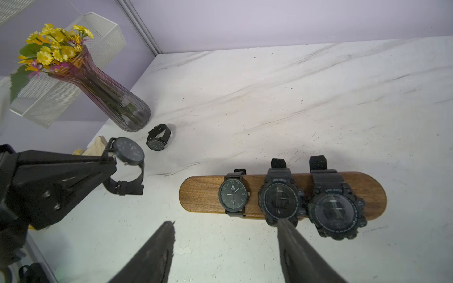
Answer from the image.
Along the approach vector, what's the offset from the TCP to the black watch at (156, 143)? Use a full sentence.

The approach depth from the fingertips to the black watch at (156, 143) is about 0.292 m.

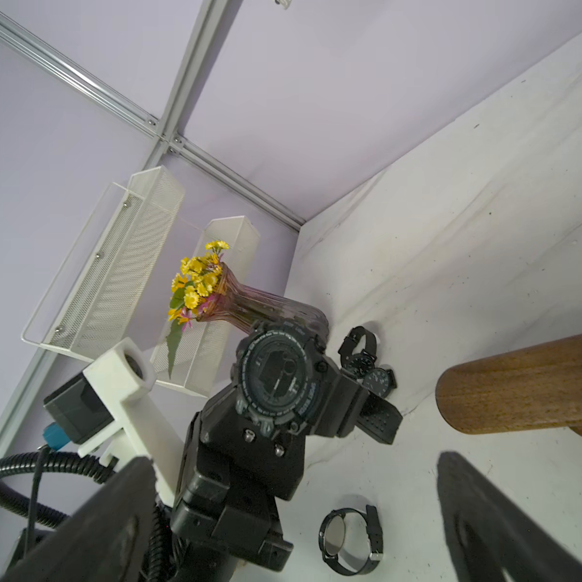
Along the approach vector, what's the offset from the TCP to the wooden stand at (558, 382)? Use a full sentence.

The approach depth from the fingertips to the wooden stand at (558, 382) is about 0.098 m.

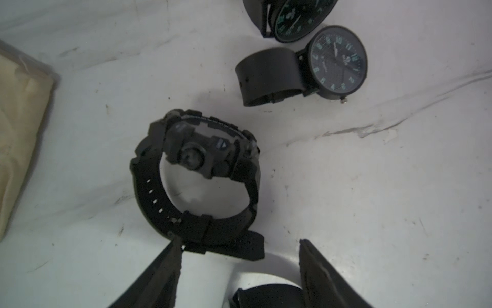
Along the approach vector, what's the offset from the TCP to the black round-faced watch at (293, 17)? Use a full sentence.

The approach depth from the fingertips to the black round-faced watch at (293, 17) is about 0.059 m.

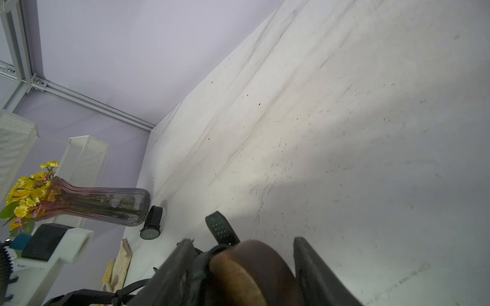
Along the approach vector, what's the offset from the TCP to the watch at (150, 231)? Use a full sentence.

The approach depth from the fingertips to the watch at (150, 231) is about 0.207 m.

